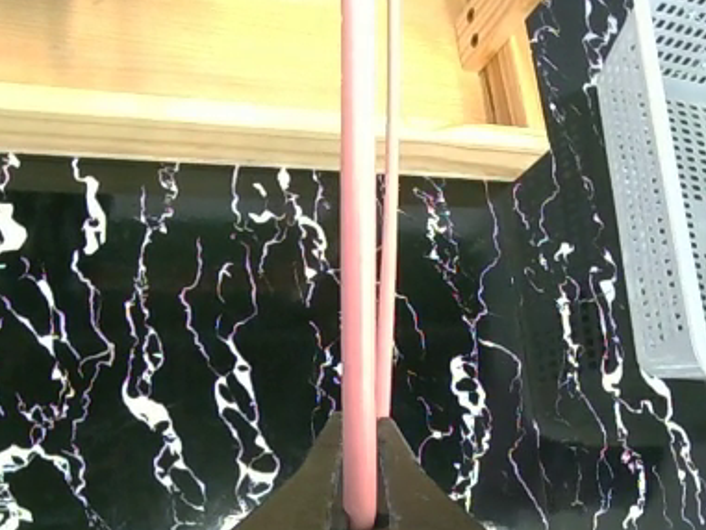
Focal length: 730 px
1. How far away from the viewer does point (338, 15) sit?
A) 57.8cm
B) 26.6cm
A)
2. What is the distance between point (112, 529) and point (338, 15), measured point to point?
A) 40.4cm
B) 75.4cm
A)
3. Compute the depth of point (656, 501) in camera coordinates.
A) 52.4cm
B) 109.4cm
A)
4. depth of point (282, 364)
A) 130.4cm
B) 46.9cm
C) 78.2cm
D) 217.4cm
B)
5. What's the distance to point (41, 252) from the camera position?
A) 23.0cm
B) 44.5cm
B)
